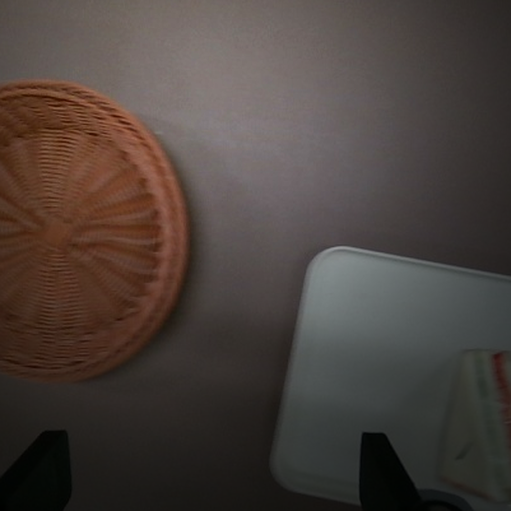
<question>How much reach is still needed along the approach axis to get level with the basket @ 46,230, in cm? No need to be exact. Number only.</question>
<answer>37</answer>
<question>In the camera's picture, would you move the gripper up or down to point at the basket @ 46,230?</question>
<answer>up</answer>
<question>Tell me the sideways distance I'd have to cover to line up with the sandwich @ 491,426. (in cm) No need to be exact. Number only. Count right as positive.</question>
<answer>24</answer>
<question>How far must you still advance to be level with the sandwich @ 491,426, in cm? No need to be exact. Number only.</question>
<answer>29</answer>
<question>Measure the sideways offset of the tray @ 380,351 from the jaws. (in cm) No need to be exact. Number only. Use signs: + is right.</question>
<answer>14</answer>
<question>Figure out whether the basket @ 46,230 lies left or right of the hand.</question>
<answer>left</answer>
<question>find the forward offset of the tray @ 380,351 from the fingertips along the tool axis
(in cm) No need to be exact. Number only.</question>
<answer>34</answer>
